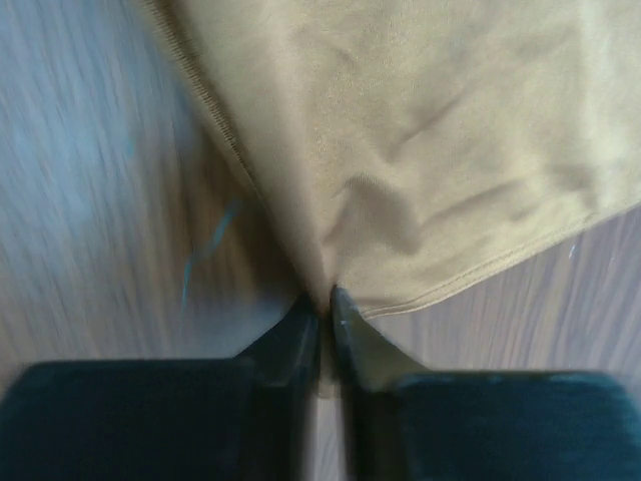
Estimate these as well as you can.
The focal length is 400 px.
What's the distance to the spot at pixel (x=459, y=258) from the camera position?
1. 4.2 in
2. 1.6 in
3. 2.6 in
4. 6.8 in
4
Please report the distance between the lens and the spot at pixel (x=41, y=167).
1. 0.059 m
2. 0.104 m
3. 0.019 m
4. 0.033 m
2
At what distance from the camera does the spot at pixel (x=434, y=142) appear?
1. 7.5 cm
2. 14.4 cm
2
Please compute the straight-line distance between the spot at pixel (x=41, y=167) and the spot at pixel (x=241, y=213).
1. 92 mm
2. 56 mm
2
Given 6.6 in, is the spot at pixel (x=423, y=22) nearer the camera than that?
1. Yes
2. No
1
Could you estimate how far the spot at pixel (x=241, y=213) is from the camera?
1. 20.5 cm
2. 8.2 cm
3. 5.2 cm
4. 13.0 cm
4
